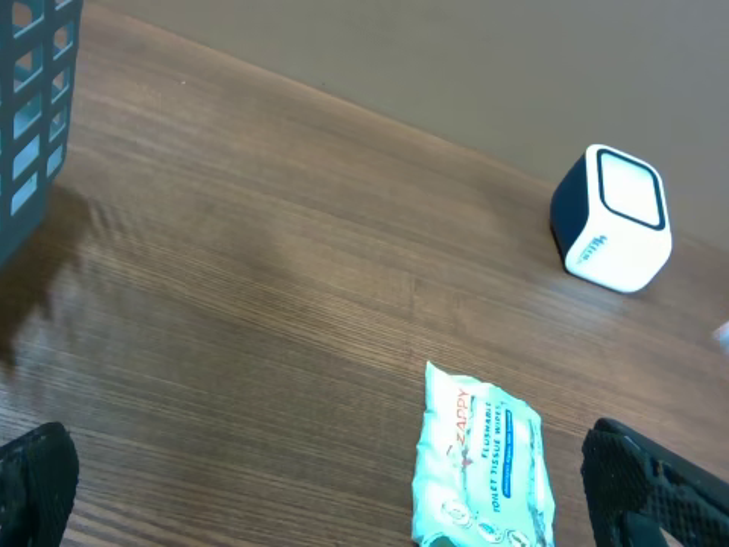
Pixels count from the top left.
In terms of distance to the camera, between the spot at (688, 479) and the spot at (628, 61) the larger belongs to the spot at (628, 61).
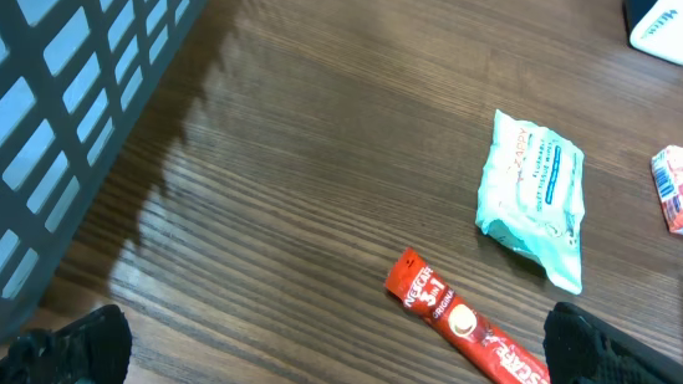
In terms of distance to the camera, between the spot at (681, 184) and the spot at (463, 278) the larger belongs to the spot at (681, 184).
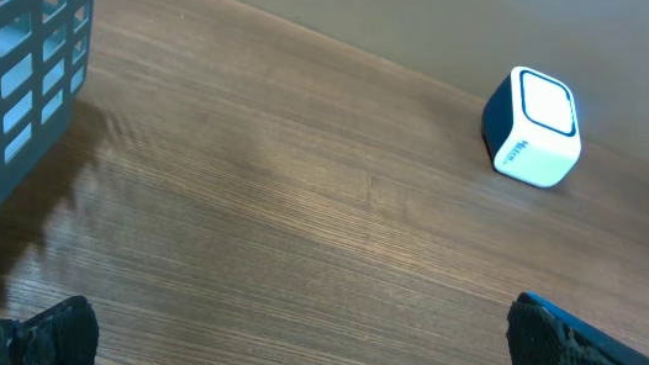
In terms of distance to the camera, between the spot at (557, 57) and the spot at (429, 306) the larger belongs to the spot at (557, 57).
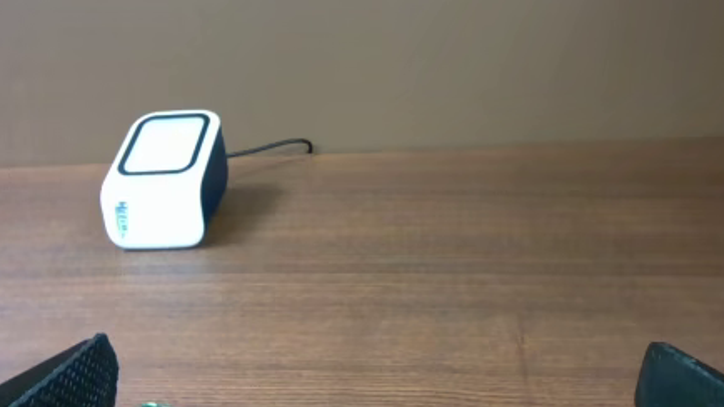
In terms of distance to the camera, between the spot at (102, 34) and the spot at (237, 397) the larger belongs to the spot at (102, 34).
